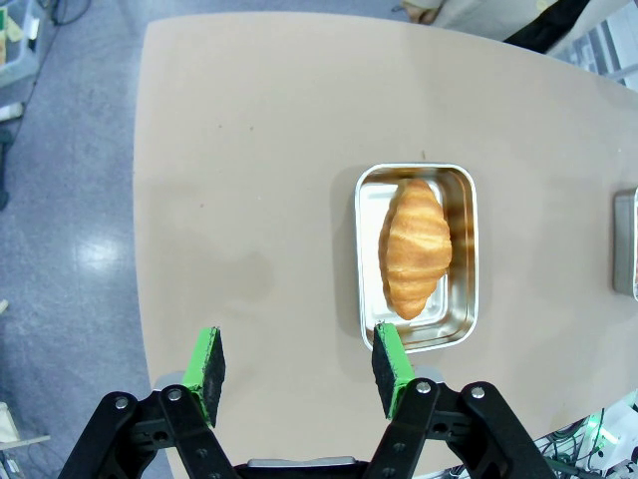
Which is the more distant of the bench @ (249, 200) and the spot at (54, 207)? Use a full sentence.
Between the spot at (54, 207) and the bench @ (249, 200), the one that lies farther from the camera is the spot at (54, 207).
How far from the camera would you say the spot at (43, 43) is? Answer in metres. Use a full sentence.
Seen from the camera, the spot at (43, 43) lies at a depth of 1.041 meters.
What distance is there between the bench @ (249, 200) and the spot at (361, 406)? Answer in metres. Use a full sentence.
Taking depth into account, the bench @ (249, 200) and the spot at (361, 406) are 0.270 meters apart.
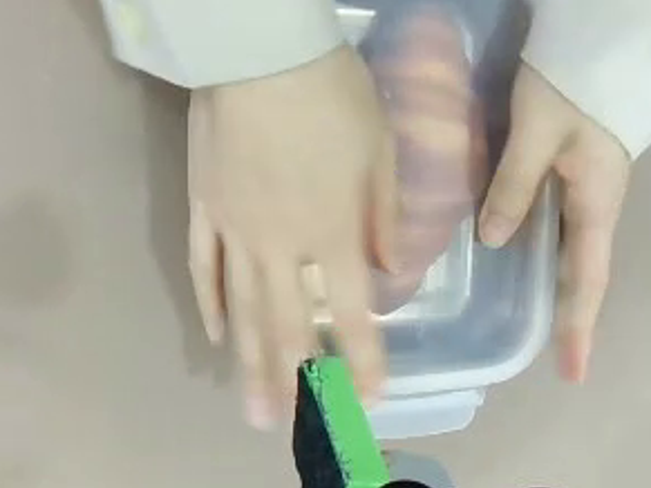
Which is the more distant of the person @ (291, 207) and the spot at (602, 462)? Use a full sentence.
Between the spot at (602, 462) and the person @ (291, 207), the one that lies farther from the camera is the spot at (602, 462).
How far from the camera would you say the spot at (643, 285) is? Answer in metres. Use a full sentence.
Seen from the camera, the spot at (643, 285) lies at a depth of 0.467 meters.
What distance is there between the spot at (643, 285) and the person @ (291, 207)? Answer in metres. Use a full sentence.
Taking depth into account, the spot at (643, 285) and the person @ (291, 207) are 0.268 meters apart.
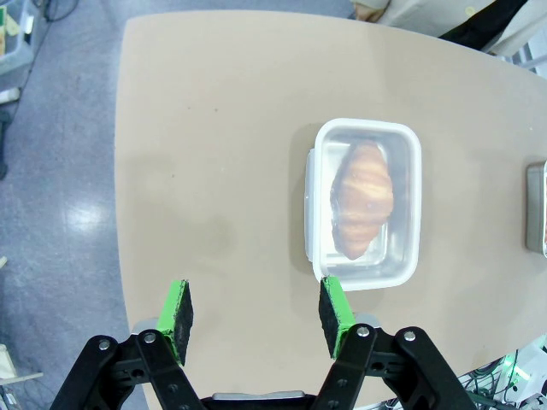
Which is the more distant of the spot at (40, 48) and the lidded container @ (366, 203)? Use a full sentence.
Between the lidded container @ (366, 203) and the spot at (40, 48), the one that lies farther from the camera is the spot at (40, 48).
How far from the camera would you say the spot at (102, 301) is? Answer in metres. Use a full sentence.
Seen from the camera, the spot at (102, 301) lies at a depth of 1.184 meters.
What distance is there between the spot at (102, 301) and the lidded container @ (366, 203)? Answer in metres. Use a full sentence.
Taking depth into account, the spot at (102, 301) and the lidded container @ (366, 203) are 1.255 meters apart.
